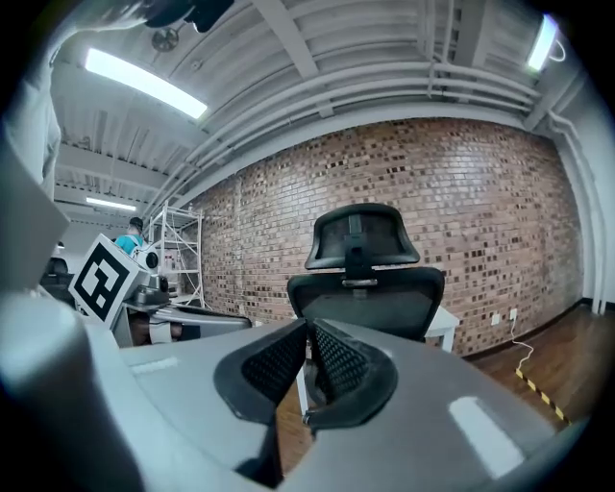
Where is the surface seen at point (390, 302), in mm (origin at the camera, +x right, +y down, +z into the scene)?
(233, 158, 374)

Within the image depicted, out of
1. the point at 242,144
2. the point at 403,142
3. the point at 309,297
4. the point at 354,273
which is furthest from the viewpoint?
the point at 242,144

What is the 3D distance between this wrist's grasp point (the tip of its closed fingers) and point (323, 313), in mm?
404

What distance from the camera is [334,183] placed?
1.238m

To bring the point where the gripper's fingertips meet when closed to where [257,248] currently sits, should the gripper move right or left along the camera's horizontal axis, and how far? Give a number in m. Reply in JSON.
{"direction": "left", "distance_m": 0.570}

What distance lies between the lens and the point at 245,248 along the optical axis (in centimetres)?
157.7

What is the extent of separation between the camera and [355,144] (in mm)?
1183

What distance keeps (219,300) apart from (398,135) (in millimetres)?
2802

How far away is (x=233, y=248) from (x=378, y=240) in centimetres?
171.3

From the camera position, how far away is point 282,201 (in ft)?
4.679

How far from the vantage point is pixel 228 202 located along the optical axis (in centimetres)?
175.8

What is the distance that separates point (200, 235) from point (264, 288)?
144.6cm

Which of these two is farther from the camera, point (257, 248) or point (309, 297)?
point (257, 248)

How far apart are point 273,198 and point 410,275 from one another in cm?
144.4

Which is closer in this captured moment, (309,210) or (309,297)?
(309,297)

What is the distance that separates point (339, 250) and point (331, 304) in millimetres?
179

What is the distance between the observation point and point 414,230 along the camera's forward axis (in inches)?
38.40

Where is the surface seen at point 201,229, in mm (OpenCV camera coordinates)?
(-1721, -291, 1963)

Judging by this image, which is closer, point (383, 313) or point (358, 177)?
point (383, 313)

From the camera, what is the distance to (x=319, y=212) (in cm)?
127.6

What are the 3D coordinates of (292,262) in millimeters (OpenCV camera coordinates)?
(-166, 144, 1345)

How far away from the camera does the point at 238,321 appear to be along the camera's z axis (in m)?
0.129

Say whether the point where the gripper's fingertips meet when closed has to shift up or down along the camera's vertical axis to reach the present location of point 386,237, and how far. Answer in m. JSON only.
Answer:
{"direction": "up", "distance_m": 0.081}

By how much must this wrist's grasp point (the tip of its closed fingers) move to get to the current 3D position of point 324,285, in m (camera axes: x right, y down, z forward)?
(0.049, 0.063, 0.321)

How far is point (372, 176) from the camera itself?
1.117m

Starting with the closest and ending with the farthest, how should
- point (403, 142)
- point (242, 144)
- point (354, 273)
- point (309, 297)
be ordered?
point (354, 273), point (309, 297), point (403, 142), point (242, 144)

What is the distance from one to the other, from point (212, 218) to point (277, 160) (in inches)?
49.27
